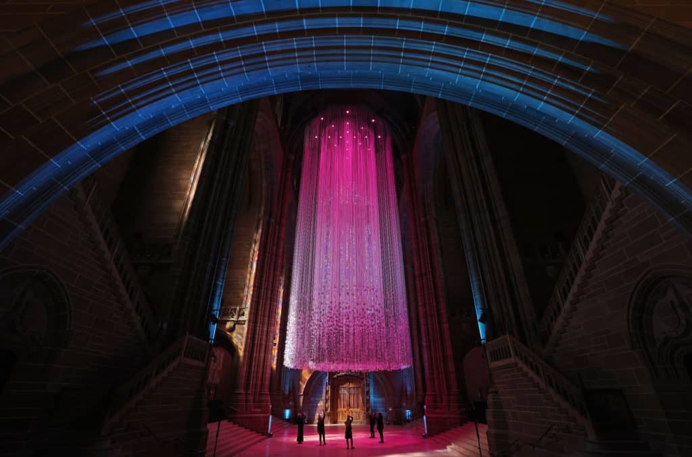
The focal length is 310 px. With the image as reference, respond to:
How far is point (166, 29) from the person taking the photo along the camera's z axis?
3.41 metres

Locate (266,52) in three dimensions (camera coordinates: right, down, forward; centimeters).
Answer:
(-100, -222, 389)

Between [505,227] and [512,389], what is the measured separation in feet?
13.7

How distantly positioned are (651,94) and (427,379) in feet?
41.0

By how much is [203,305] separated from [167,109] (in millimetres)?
6311

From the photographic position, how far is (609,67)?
3072 mm

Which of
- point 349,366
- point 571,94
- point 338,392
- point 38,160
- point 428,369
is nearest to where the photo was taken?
point 38,160

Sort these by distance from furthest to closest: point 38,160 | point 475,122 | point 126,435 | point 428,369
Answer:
point 428,369, point 475,122, point 126,435, point 38,160

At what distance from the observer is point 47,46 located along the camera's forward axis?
2775mm

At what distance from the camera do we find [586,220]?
21.1ft

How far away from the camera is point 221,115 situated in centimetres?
1080

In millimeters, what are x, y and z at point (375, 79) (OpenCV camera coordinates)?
(425, -2153, 4453)

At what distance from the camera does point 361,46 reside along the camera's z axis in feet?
13.1

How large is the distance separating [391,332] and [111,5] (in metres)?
8.93

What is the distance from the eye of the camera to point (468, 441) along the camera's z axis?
8461mm

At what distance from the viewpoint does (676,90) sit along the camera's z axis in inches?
108

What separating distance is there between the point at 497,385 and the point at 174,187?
37.4 ft

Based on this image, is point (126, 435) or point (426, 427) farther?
point (426, 427)

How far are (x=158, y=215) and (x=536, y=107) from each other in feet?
35.4

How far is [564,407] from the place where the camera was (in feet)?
18.1

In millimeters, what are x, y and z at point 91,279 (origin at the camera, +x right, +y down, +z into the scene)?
(-5052, 1013, 6121)

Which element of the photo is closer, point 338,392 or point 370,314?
point 370,314
